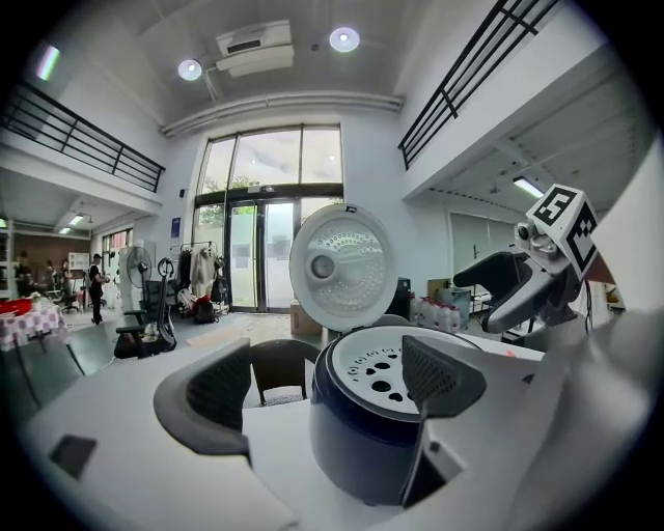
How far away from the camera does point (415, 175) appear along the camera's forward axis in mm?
2760

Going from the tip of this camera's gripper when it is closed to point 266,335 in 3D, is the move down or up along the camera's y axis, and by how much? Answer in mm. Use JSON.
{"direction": "down", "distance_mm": 1155}

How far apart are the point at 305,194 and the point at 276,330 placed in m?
3.07

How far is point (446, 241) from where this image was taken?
138.45 inches

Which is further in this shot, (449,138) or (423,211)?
(423,211)

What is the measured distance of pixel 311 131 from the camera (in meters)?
3.69

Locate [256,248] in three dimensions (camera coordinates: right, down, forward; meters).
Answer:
(-1.802, -0.374, 3.594)

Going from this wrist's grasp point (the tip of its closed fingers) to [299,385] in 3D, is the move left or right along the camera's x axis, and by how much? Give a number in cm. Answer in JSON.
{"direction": "left", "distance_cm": 19.6}

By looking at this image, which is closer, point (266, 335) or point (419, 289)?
point (266, 335)

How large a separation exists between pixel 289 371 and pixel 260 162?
15.395ft

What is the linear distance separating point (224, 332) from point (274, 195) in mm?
3184

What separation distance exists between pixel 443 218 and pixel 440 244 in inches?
27.90

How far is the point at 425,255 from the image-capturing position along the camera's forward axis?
11.397ft

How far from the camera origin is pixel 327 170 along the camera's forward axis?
3.68m

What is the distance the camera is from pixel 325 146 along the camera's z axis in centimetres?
369.4

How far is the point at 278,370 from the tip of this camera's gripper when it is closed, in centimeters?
89.6

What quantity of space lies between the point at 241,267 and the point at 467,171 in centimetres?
549.6

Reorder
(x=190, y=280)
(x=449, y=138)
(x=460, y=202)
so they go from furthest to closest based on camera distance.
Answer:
(x=460, y=202) > (x=190, y=280) > (x=449, y=138)

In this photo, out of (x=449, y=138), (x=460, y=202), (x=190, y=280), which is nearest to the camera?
(x=449, y=138)

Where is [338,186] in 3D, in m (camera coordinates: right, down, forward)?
(0.175, -1.908, 3.638)

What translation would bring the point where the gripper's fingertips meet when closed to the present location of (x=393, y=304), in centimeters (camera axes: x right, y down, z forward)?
(95.4, 57.6, 220.5)

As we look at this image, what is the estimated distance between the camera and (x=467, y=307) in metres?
2.88

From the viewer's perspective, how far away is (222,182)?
354.5cm

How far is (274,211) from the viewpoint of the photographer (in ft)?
11.91

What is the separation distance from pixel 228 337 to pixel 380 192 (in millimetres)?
4227

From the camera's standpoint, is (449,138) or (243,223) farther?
(243,223)

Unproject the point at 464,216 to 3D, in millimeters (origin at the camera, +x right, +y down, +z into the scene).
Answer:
(3774, -1360, 3627)
